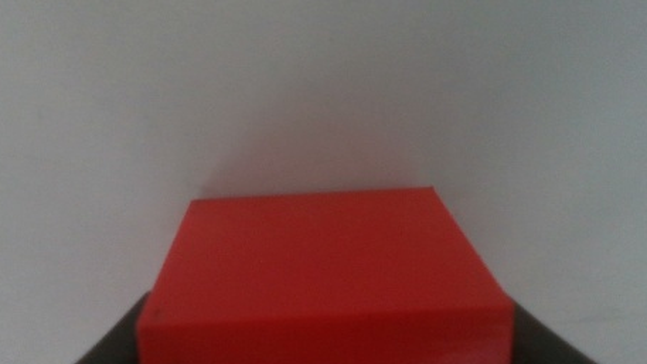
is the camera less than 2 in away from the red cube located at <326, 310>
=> No
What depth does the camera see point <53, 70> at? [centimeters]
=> From where the picture was taken, point <53, 70> is about 12.4 cm away.
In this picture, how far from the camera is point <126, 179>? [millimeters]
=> The estimated depth of point <126, 179> from the camera is 133 mm.
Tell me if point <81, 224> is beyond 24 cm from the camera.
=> No
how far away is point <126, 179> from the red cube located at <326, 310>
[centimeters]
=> The red cube located at <326, 310> and point <126, 179> are 6.3 cm apart.
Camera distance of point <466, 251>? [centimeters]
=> From where the picture was taken, point <466, 251> is about 11.4 cm away.
